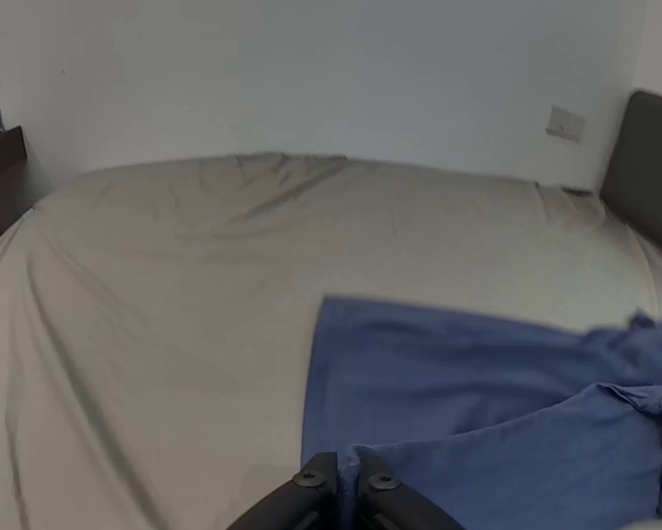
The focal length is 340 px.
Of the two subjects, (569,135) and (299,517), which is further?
(569,135)

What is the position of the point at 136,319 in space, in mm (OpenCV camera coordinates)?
(-266, 66, 412)

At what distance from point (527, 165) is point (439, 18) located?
1.958ft

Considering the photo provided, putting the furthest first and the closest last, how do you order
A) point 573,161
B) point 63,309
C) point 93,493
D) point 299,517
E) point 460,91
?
point 573,161
point 460,91
point 63,309
point 93,493
point 299,517

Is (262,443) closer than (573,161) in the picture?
Yes

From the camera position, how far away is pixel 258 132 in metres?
1.011

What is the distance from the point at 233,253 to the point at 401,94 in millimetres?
746

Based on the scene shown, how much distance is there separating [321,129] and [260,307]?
0.746 metres

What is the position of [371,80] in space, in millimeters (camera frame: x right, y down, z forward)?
(112, -561, 934)

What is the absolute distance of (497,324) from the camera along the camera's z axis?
16.48 inches

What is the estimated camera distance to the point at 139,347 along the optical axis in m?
0.369

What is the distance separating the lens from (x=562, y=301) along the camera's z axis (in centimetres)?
48.8

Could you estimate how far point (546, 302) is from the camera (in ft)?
1.585

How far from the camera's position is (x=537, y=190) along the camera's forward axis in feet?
3.359

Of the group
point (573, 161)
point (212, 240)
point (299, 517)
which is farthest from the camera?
point (573, 161)

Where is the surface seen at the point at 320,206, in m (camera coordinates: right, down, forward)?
(-0.023, -0.128, 0.731)

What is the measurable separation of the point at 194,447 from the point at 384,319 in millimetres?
268

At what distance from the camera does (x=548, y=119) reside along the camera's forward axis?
3.193 ft

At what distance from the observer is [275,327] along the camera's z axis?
41.3cm

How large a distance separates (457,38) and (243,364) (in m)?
1.060

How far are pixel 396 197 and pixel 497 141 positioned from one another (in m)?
0.532

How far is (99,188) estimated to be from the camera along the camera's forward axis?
0.848 metres

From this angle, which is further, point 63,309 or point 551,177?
point 551,177
